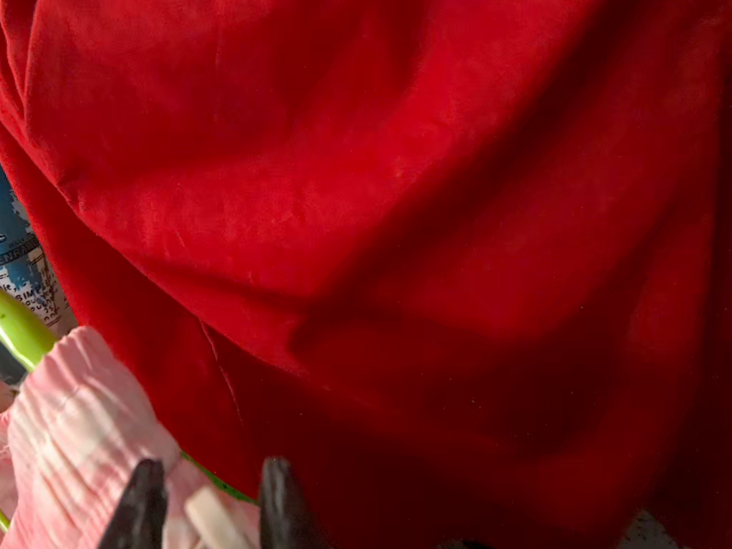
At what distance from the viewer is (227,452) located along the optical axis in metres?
0.293

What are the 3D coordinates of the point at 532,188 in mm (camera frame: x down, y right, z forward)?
(-33, 60, 212)

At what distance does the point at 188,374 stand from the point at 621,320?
21.0cm

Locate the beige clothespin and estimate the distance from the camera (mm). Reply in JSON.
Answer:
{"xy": [221, 542], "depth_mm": 79}

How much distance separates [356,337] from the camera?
24.4 cm

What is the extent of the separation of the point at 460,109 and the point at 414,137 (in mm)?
17

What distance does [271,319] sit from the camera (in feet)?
0.746

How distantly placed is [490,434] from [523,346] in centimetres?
8.2

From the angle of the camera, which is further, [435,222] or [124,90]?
[435,222]

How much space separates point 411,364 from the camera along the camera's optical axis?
0.871ft

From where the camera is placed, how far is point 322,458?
1.073ft

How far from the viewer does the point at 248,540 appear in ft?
0.266

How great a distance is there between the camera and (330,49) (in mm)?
172

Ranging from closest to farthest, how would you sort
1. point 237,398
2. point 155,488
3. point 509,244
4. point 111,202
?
point 155,488 → point 111,202 → point 509,244 → point 237,398

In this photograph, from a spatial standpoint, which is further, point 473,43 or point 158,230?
point 158,230

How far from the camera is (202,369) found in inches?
10.96

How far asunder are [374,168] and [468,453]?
200 millimetres

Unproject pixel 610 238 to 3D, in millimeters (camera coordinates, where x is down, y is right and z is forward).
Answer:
(-15, 88, 221)
